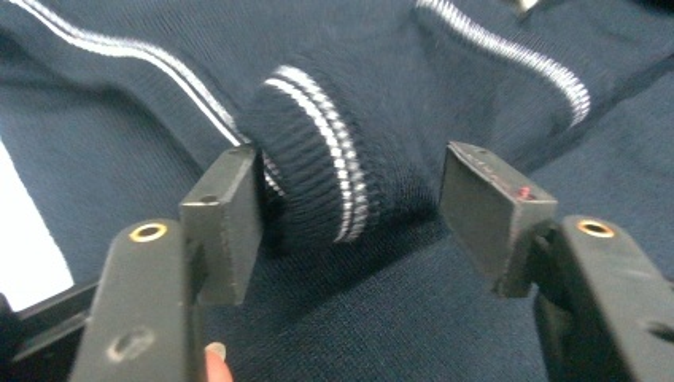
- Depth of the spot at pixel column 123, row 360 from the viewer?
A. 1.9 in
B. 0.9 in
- A
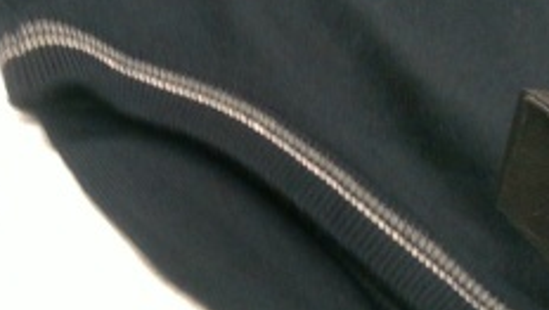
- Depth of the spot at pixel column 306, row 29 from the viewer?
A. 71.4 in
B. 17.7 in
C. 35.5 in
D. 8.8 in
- D
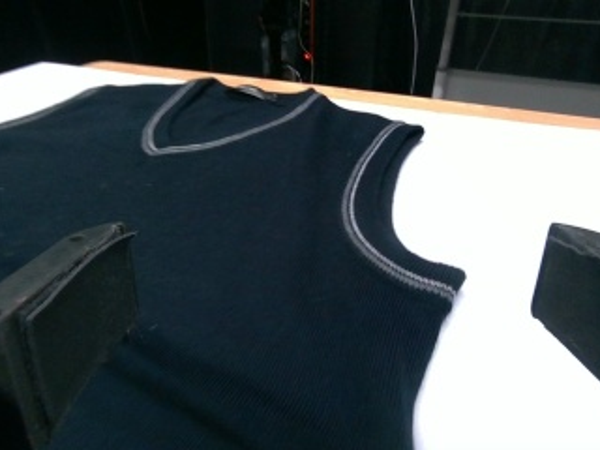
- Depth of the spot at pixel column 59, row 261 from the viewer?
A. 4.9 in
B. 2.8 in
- B
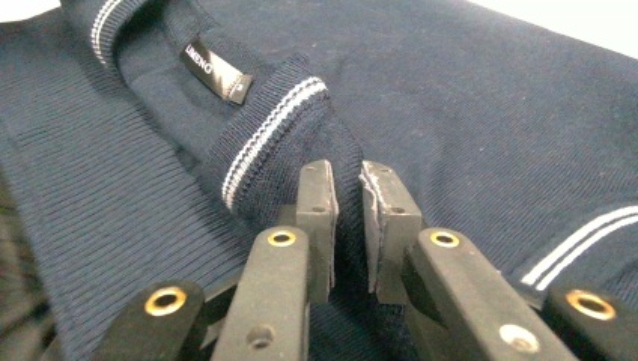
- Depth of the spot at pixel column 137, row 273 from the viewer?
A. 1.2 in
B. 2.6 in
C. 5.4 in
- C
